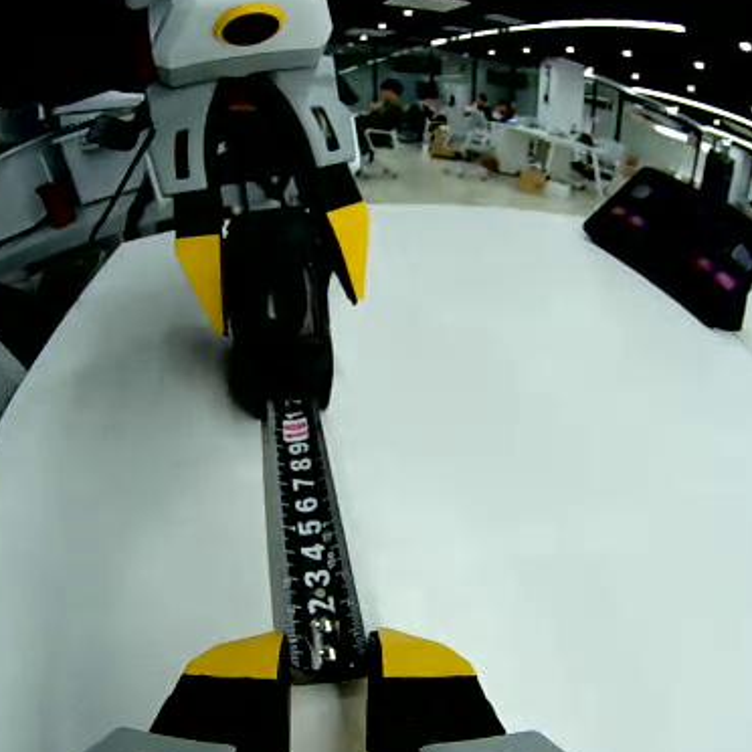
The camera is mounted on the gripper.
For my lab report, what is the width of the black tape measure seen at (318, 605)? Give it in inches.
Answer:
1.0 in
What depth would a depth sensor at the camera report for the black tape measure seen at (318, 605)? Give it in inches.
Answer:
4.9 in
